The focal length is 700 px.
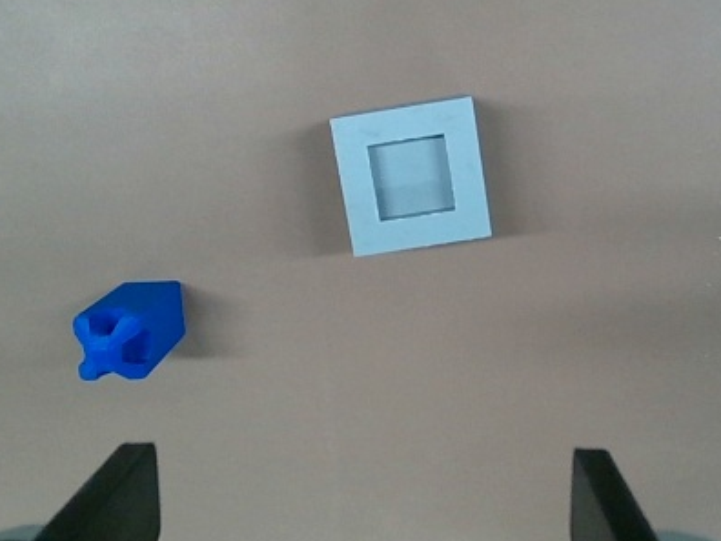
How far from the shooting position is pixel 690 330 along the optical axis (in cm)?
53.1

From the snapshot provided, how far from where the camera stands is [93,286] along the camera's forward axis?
562 millimetres

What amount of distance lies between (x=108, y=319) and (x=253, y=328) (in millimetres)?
108

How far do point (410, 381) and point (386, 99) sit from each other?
220 mm

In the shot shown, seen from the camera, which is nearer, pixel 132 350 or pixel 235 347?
pixel 132 350

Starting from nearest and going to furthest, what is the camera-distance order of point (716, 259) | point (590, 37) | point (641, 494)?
point (590, 37), point (716, 259), point (641, 494)

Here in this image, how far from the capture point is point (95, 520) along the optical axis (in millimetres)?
121

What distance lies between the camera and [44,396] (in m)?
0.590

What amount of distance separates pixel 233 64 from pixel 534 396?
342 mm

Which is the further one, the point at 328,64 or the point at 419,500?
the point at 419,500

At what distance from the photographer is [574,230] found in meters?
0.519

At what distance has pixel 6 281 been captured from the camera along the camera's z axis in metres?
0.567

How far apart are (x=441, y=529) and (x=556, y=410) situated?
0.138 meters

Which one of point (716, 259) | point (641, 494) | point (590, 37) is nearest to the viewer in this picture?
point (590, 37)

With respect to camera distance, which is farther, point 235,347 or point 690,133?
point 235,347

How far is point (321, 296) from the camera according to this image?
1.801 feet

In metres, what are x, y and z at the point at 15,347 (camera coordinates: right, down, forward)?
(-0.269, 0.059, 0.581)

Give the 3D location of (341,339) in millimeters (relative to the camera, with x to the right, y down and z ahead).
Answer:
(-14, 53, 557)

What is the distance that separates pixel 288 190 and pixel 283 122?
0.165 feet

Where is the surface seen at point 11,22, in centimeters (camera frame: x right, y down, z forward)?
(-25.3, -18.1, 51.6)

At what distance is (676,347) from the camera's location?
53.5cm

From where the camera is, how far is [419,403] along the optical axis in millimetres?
565

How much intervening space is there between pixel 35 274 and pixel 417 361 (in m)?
0.303
